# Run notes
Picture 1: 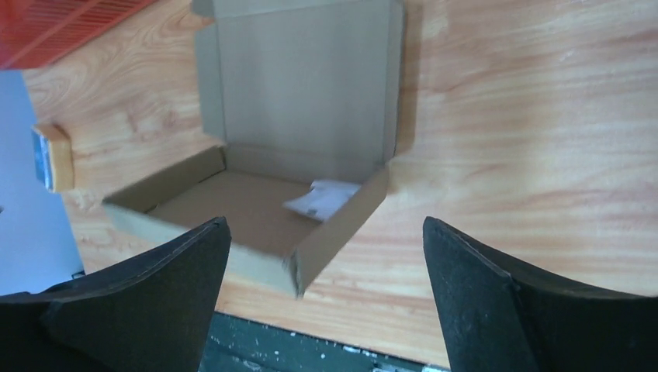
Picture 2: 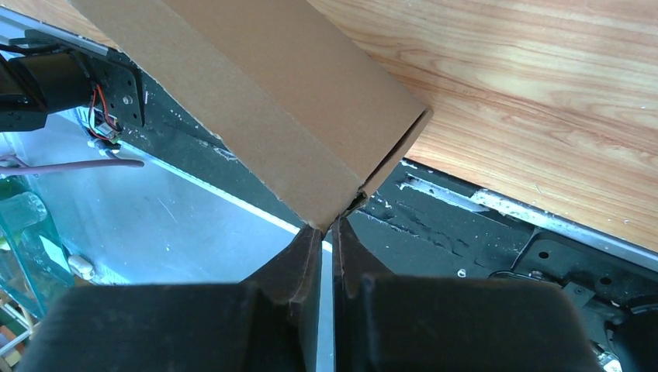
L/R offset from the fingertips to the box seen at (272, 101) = 1.6 centimeters left
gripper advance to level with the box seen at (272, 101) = 3.3 centimeters
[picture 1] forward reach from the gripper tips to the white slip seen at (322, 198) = 9.0 centimeters
